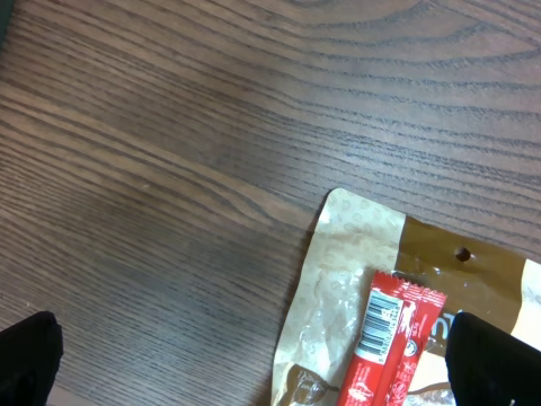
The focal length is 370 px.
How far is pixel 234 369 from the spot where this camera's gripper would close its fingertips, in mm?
135

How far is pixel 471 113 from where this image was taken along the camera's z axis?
197 millimetres

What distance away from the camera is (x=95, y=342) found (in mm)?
211

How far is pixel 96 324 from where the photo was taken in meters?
0.210

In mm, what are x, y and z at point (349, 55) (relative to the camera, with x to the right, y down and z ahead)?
(41, -77, 193)

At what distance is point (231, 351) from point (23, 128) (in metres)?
0.174

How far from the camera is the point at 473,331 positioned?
0.084m

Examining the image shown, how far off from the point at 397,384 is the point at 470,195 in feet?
0.343

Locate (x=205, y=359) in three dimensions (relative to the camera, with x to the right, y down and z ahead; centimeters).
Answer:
(-3.8, 9.2, 21.2)

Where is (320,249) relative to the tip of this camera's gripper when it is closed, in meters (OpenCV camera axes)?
(0.033, -0.009, 0.103)

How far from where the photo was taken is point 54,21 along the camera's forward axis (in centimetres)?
19.0

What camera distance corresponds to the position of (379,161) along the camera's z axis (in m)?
0.200

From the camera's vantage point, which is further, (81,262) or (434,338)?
(81,262)

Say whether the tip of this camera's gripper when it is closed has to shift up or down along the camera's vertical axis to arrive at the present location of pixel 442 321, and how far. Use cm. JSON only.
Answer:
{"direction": "down", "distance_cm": 2.4}

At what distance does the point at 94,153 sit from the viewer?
198 mm

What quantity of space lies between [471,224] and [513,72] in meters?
0.081

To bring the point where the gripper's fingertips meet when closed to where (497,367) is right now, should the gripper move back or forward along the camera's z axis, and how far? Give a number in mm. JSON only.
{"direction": "back", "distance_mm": 21}

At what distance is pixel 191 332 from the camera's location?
0.691 ft

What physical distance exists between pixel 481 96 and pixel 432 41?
0.127ft

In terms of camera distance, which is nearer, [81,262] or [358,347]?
[358,347]

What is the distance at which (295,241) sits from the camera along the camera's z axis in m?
0.204

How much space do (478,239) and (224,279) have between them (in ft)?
0.462

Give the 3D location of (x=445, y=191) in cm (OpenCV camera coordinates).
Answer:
(9.4, -0.6, 20.1)

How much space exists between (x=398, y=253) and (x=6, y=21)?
241 millimetres
